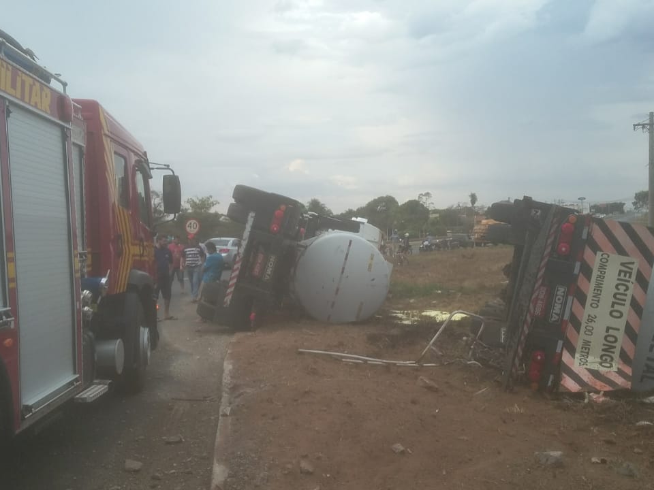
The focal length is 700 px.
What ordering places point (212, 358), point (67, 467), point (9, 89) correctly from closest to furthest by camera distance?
1. point (9, 89)
2. point (67, 467)
3. point (212, 358)

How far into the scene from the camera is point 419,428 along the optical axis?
5718 millimetres

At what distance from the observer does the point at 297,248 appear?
12.7 m

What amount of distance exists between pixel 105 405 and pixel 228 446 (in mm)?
2200

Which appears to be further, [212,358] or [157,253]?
[157,253]

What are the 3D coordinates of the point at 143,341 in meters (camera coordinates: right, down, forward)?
(-1.96, 1.04, 7.37)

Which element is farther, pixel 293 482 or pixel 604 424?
pixel 604 424

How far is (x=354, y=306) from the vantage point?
12514 millimetres

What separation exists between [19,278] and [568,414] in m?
4.60

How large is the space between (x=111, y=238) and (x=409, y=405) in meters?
3.24

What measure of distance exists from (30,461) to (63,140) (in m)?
2.59

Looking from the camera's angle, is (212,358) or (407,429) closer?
(407,429)

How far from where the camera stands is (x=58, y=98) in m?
5.23

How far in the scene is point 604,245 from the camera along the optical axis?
675 cm

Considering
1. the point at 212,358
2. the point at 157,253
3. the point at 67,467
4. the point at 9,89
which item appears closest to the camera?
the point at 9,89

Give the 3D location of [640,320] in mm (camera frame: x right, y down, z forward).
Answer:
(2948, 717, 6773)

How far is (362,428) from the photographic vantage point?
575cm

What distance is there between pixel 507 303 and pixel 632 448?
2890 millimetres

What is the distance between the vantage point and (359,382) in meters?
7.30

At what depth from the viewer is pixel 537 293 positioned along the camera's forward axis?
678cm

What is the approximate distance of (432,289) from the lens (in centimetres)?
1947

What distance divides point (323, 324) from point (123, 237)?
5824 mm

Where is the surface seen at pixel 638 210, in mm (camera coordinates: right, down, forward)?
(28038, -3103, 64697)
